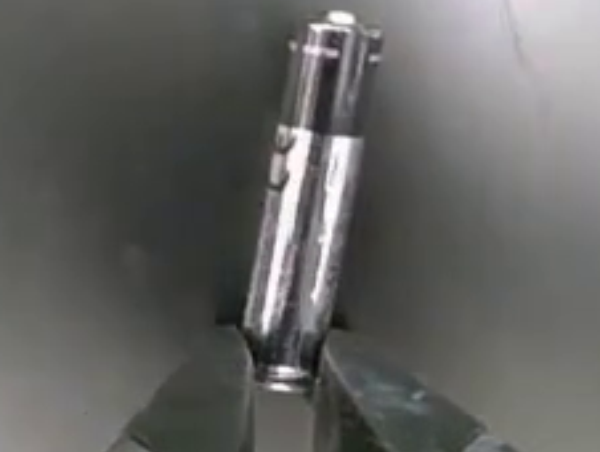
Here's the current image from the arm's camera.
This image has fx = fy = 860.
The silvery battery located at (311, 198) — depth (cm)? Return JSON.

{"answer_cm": 10.3}

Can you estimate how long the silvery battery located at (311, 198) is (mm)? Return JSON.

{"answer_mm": 47}

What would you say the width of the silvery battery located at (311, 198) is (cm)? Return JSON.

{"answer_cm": 1.1}

